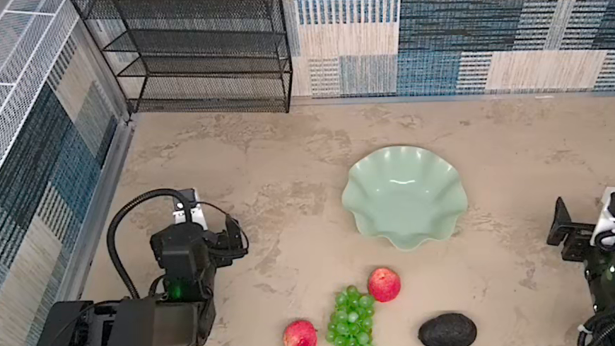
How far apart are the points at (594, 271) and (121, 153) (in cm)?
96.2
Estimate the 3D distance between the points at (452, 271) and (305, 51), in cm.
55.7
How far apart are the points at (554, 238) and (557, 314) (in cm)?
15.1
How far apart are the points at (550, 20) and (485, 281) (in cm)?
56.5
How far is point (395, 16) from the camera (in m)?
1.113
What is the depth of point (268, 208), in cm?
105.0
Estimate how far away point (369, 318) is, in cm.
87.9
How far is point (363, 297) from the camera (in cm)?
88.7
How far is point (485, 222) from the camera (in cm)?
103.1
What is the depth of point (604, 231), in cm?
78.7
